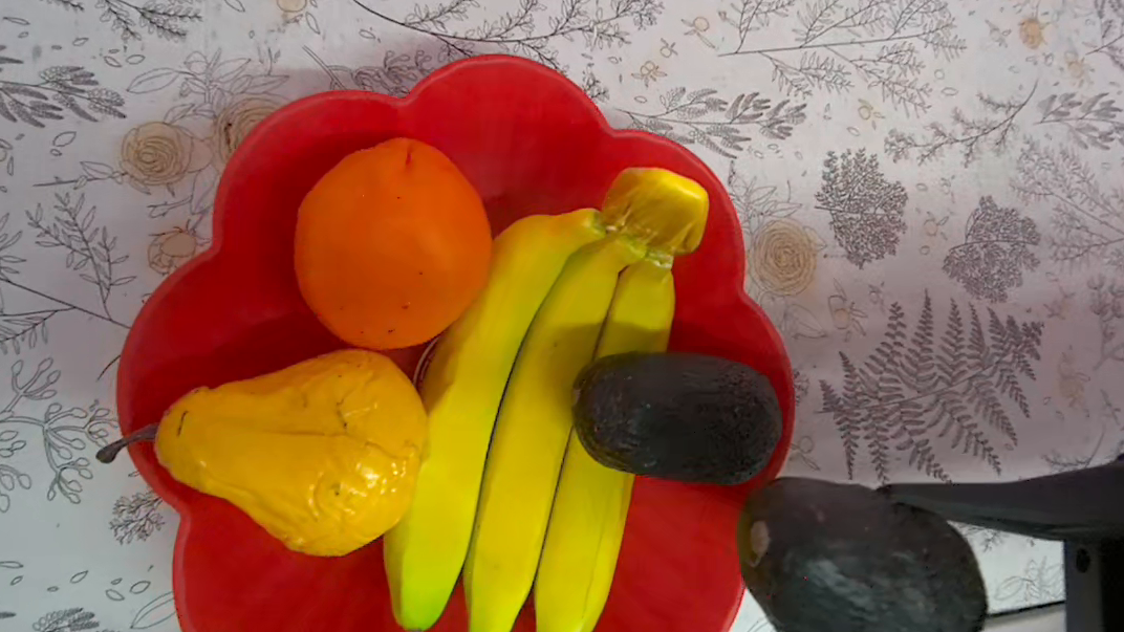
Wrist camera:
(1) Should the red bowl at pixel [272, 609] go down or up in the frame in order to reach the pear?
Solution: Up
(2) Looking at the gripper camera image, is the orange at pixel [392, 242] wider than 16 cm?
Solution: No
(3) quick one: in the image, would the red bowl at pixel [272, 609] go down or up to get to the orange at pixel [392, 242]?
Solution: Up
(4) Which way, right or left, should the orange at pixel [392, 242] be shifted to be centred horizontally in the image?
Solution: Right
